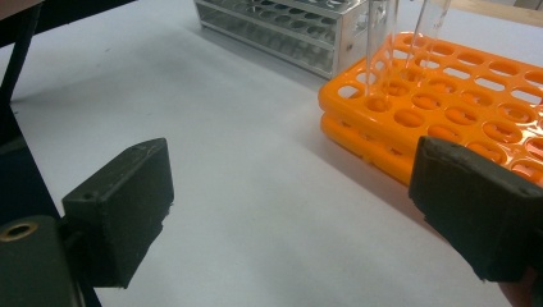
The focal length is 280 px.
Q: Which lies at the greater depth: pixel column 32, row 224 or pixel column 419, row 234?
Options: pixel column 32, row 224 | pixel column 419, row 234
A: pixel column 419, row 234
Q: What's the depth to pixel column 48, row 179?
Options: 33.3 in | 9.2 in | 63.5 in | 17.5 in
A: 9.2 in
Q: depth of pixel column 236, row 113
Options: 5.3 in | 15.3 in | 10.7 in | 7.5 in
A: 10.7 in
